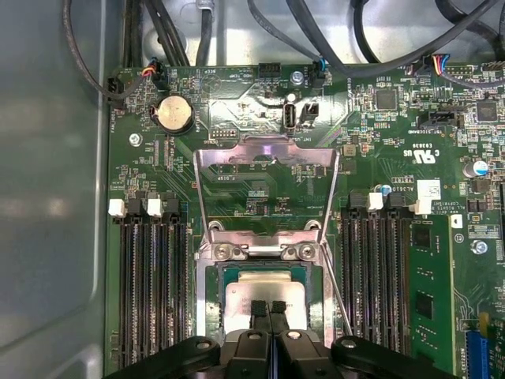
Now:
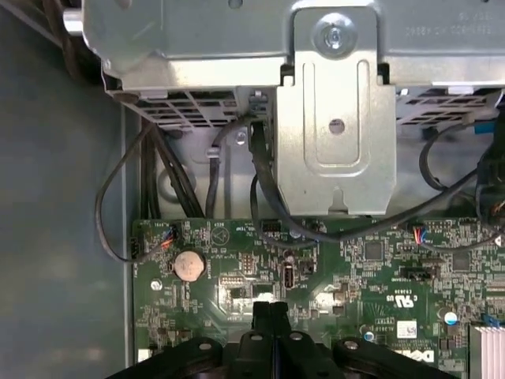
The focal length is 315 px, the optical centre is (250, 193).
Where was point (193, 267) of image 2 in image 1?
[179, 113]
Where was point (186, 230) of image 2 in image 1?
[173, 79]
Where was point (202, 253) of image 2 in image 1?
[190, 102]
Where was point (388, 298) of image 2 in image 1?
[406, 152]
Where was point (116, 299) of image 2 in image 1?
[86, 139]
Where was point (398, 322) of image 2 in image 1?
[419, 181]
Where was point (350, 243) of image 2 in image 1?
[359, 91]
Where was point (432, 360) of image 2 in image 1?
[460, 226]
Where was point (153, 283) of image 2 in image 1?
[132, 136]
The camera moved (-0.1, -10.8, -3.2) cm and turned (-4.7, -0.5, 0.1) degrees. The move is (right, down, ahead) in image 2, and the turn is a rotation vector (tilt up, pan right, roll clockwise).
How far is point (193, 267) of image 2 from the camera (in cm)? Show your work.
Same point in image 1: (179, 113)
Lens distortion: small
Corrected for the turn = (179, 113) rotated by (4.7, 0.5, -0.1) degrees = (180, 85)
Disparity in y = 85 - 267 = -182 px
Pixels from centre = 85 - 193 = -108 px
Depth = (focal length · move down - pixels from centre · move ahead) / disparity = (315 · (-10.8) - (-108) · (-3.2)) / (-182) = (-3402 - 345.6) / (-182) = -3747.6 / (-182) = 20.6 cm
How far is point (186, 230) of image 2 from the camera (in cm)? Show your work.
Same point in image 1: (173, 79)
Lens distortion: small
Corrected for the turn = (173, 79) rotated by (4.7, 0.5, -0.1) degrees = (173, 49)
Disparity in y = 49 - 230 = -181 px
Pixels from centre = 49 - 193 = -144 px
Depth = (focal length · move down - pixels from centre · move ahead) / disparity = (315 · (-10.8) - (-144) · (-3.2)) / (-181) = (-3402 - 460.8) / (-181) = -3862.8 / (-181) = 21.3 cm
